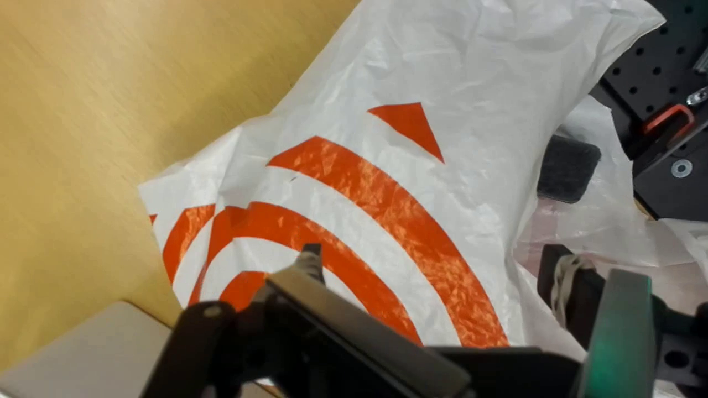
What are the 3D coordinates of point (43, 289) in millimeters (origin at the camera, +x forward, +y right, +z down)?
(484, -371, 106)

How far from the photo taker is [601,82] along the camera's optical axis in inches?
16.17

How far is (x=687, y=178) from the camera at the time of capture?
1.392 feet

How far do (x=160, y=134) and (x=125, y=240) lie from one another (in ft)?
0.428

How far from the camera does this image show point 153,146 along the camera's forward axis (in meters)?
0.418

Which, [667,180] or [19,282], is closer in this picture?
[667,180]

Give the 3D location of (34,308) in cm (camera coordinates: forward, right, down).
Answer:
(49.3, -39.0, 13.0)

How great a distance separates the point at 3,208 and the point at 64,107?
0.148 metres

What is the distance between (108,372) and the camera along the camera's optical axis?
1.236 feet

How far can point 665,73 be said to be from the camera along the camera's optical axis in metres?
0.393

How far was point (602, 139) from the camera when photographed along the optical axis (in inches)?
14.24

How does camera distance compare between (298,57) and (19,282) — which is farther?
(19,282)

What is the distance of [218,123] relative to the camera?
40.2 centimetres

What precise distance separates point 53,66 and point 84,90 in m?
0.039

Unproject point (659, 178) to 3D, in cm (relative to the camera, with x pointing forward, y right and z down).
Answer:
(42.7, 31.9, -2.4)

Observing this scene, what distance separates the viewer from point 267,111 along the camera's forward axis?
0.391 metres

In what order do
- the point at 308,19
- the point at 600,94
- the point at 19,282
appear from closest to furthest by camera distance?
the point at 308,19
the point at 600,94
the point at 19,282

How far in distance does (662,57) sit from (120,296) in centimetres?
62.2

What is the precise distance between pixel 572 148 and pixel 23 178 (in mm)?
558

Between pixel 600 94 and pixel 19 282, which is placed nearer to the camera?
pixel 600 94

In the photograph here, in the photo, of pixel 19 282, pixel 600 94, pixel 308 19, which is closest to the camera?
pixel 308 19

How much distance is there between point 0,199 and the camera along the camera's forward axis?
0.459 m

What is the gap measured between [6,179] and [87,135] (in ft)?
0.391
